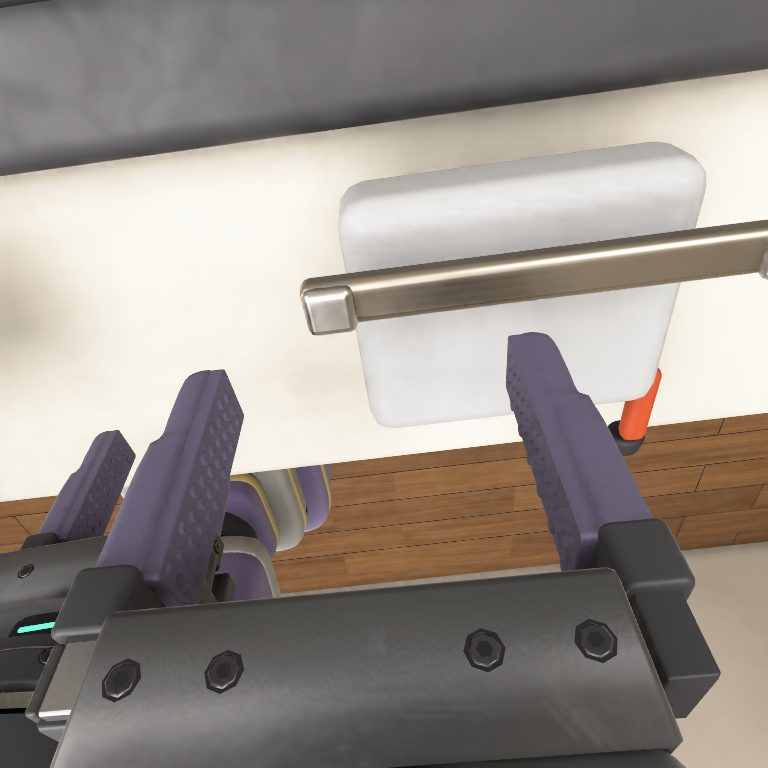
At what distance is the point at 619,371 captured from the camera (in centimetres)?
20.3

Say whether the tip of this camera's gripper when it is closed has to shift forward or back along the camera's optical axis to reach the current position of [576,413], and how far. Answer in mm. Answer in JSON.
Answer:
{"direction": "back", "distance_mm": 30}

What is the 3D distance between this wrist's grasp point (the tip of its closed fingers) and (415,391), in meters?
0.08

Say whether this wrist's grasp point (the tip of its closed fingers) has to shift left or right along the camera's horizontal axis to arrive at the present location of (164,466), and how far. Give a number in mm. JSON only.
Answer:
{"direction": "left", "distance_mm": 40}

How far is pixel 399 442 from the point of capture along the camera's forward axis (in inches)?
13.02

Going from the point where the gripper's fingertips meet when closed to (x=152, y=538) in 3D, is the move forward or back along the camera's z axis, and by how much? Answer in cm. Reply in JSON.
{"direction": "back", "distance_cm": 3.9}

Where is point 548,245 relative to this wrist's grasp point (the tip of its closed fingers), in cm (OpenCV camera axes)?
(5.8, -4.3, 3.8)

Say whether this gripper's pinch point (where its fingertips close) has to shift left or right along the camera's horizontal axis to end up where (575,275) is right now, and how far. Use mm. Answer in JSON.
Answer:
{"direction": "right", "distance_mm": 56}

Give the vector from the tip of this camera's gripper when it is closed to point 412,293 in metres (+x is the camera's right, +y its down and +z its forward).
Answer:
(0.012, -0.023, 0.010)

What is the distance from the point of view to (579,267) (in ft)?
0.45

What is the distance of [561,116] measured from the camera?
216 millimetres

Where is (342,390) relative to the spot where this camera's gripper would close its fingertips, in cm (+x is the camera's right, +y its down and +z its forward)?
(-2.0, 0.6, 17.1)

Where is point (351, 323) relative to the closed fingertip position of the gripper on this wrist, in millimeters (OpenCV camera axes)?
(-5, -15, 11)

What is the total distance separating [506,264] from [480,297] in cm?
1.1

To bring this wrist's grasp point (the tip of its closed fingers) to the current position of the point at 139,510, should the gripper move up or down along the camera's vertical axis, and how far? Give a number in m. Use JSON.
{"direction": "down", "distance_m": 0.025}

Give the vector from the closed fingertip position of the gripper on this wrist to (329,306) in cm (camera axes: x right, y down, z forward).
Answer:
(-1.1, -1.9, 0.7)

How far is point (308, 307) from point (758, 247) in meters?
0.12

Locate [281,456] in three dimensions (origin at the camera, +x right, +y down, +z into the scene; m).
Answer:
(-0.066, 0.047, 0.333)

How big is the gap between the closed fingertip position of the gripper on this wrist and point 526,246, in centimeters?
7.6
